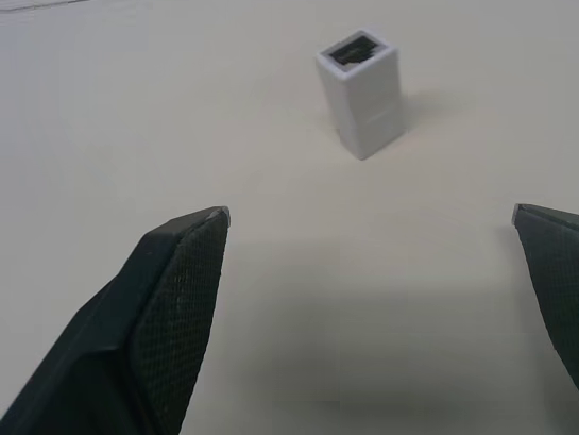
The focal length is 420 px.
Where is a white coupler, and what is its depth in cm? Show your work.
Location: (362, 93)
Edge pixels: (328, 105), (399, 84)
Size in pixels = √((399 - 328)² + (105 - 84)²) = 74 px
Real size ≈ 2.3 cm
Distance from the camera = focal length × real size / size in pixels = 420 × 2.3 / 74 = 13.1 cm
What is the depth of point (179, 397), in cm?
6.9
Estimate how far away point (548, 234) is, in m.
0.085
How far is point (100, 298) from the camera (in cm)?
6.2
